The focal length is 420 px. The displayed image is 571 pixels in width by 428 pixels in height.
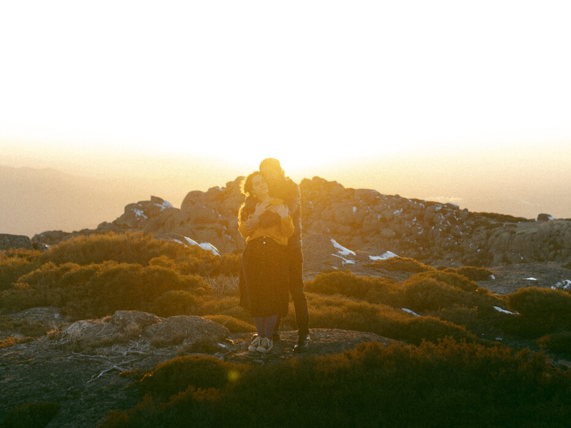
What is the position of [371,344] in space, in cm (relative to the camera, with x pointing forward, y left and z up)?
(691, -138, -210)

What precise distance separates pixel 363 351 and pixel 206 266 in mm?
9918

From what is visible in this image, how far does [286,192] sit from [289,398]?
312 cm

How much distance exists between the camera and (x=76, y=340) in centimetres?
799

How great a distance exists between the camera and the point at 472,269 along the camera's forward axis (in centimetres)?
2568

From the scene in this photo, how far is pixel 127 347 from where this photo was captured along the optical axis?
7782 mm

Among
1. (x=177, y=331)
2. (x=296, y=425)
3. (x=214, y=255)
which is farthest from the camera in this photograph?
(x=214, y=255)

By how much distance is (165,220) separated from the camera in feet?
163

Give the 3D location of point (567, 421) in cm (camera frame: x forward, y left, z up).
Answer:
(461, -298, -219)

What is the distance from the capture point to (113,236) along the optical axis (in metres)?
19.7

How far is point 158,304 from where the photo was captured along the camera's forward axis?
1152cm

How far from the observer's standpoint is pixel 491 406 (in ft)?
16.3

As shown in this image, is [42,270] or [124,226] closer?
[42,270]

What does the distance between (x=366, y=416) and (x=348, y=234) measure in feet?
194

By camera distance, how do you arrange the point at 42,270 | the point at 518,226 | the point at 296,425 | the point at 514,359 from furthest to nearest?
the point at 518,226 > the point at 42,270 > the point at 514,359 > the point at 296,425

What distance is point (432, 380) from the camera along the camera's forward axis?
5.62 metres

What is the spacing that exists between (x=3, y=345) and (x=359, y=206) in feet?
204

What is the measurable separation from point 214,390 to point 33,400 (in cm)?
250

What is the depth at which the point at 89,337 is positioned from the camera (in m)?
8.09

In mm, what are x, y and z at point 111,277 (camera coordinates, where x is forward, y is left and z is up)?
(12830, 5310, -1932)

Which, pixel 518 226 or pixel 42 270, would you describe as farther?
pixel 518 226

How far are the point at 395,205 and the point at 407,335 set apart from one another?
60333mm

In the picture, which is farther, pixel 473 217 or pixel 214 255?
pixel 473 217
